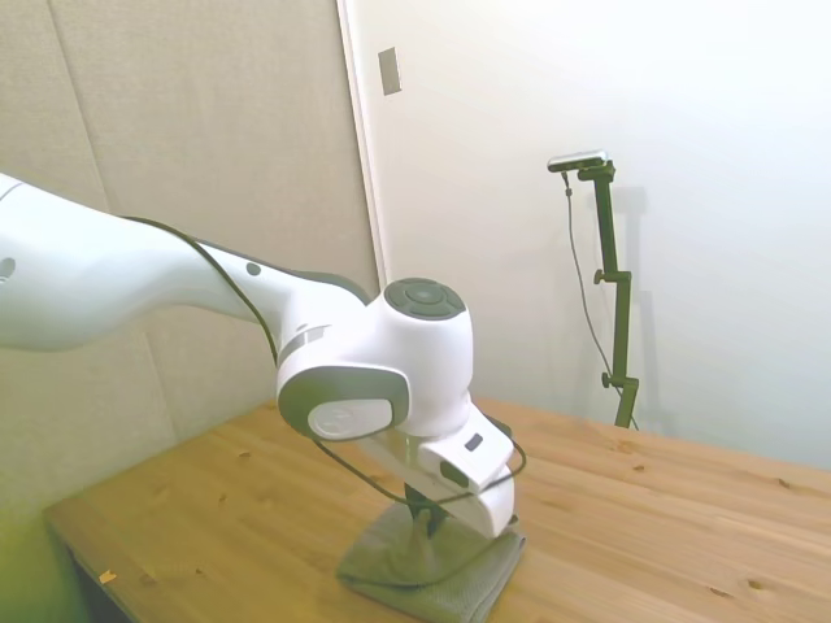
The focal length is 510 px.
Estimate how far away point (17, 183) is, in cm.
33.5
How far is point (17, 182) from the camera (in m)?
0.337
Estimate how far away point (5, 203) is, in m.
0.323
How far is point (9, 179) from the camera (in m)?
0.334
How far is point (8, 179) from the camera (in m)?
0.333
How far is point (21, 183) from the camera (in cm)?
33.8
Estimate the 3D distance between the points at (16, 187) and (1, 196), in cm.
1.5
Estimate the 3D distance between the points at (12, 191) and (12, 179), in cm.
1.8
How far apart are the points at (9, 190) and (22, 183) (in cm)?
1.7
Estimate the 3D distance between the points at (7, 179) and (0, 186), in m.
0.012
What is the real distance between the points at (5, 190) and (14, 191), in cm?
0.7
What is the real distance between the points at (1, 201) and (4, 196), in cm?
0.5
